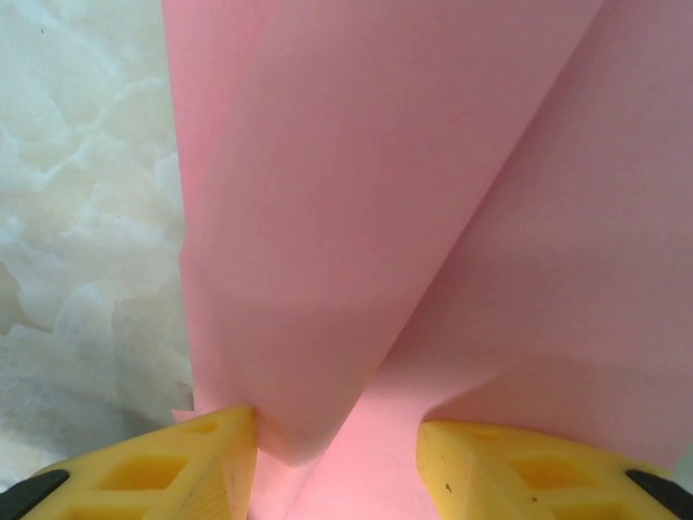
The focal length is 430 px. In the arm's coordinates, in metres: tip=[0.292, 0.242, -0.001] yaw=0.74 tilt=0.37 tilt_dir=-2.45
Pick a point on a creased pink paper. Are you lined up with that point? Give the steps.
Creased pink paper: pixel (350, 129)
Going straight down, the gripper lands at: (349, 425)
Gap right in the picture ≈ 0.003 m
Gap up in the picture ≈ 0.064 m
Picture right, in the arm's axes = (cos(yaw), sin(yaw)) = (cos(0.74), sin(0.74)) = (0.738, 0.674)
Picture up, in the arm's axes = (-sin(yaw), cos(yaw)) = (-0.674, 0.738)
Move = gap right × picture right + gap up × picture up = 0.003 × (0.738, 0.674) + 0.064 × (-0.674, 0.738) = (-0.041, 0.049) m
New position = tip + move = (0.292, 0.242) + (-0.041, 0.049) = (0.251, 0.291) m
Distance to move = √((-0.041)² + 0.049²) = 0.064 m
Lined up (within 0.02 m)? 0.064 ≥ 0.02, so no
